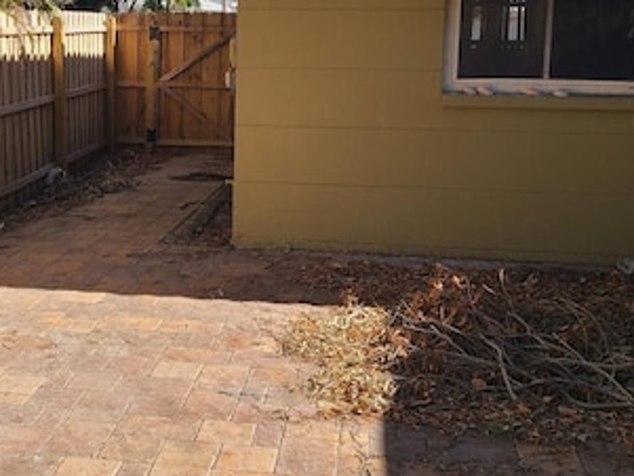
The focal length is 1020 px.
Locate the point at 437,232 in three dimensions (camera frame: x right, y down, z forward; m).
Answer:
(0.90, -0.05, 7.96)

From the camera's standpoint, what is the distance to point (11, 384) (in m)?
5.12

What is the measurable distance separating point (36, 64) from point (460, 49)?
4.97 meters

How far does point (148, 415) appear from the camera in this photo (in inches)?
189

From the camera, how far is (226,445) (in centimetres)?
454

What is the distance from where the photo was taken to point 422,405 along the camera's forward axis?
16.8 ft

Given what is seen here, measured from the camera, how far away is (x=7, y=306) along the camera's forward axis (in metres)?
6.53

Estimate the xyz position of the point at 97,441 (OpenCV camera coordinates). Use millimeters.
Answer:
(-965, 895, 4486)

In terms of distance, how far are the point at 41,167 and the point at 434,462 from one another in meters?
7.43

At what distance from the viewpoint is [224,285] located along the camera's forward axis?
23.6 feet

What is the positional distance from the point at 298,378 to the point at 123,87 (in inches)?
397

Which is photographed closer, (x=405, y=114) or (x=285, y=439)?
(x=285, y=439)

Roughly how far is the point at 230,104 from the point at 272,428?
1019 cm

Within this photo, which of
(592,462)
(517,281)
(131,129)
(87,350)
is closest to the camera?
(592,462)

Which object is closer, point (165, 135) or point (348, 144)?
point (348, 144)

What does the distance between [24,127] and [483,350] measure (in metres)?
6.21

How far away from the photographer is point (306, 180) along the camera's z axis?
313 inches

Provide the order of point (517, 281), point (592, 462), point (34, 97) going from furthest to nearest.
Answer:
point (34, 97), point (517, 281), point (592, 462)

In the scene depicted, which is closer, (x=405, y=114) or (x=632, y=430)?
(x=632, y=430)

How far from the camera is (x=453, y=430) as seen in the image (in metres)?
4.84

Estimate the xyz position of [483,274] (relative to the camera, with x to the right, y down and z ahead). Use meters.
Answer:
(1.14, 0.25, 7.35)

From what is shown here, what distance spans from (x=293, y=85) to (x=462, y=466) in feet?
13.2

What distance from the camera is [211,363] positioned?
561 centimetres
